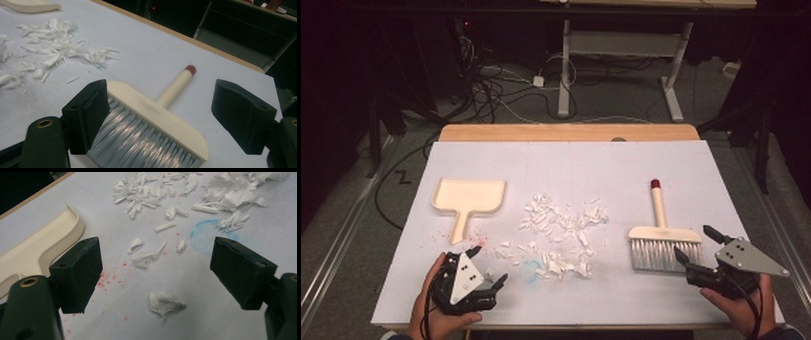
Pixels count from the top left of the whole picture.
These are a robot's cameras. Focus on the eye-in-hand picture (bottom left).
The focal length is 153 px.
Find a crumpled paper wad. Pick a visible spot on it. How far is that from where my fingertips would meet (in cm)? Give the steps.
Where the fingertips would meet: pixel (155, 249), depth: about 10.8 cm
Crumpled paper wad: pixel (164, 302), depth: about 13.0 cm
Forward = object depth - fingertip depth = 13.0 - 10.8 = 2.2 cm
Right of the fingertips: about 0.9 cm
Down from the fingertips: about 4.4 cm
Straight-line distance = sqrt(forward^2 + right^2 + down^2) = sqrt(2.2^2 + 0.9^2 + 4.4^2) = 5.0 cm
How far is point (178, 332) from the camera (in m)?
0.12
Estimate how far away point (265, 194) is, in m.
0.17
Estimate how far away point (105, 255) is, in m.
0.18
